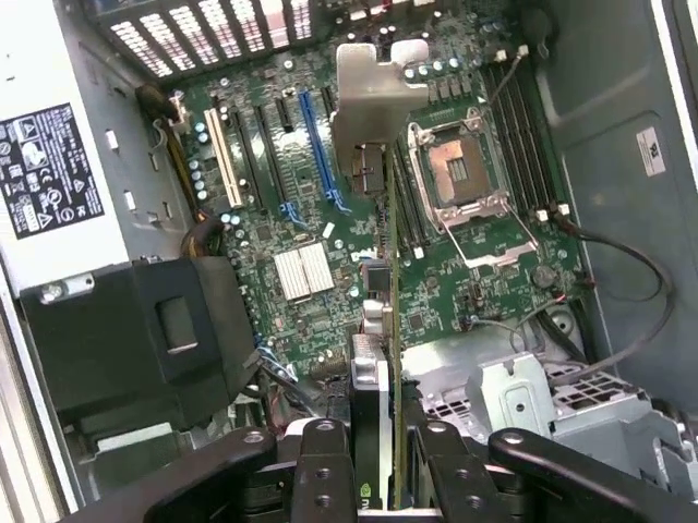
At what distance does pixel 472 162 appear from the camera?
386 mm

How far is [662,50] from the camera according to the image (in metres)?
0.25

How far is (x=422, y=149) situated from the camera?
38.4 cm

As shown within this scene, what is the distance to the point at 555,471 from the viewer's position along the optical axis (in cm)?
8.8

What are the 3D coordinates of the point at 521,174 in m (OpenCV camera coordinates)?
(0.157, -0.083, 0.386)

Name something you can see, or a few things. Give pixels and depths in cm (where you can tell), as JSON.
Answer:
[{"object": "motherboard", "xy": [316, 272], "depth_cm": 38.0}, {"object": "gpu", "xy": [365, 104]}]

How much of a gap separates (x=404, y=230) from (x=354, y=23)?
7.33 inches

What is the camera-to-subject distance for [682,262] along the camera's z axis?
285mm

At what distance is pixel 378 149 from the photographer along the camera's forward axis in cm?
13.9

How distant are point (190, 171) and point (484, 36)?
290 mm

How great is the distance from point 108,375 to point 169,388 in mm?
34

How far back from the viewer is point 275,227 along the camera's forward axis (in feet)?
1.26

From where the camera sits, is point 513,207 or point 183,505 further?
point 513,207

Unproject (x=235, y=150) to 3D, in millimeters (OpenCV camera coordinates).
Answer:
(-100, -103, 379)

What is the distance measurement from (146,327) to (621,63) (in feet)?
1.15

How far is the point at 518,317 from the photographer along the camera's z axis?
39.5 cm

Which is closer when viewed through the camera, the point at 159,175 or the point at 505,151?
the point at 159,175

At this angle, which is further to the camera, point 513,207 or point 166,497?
point 513,207
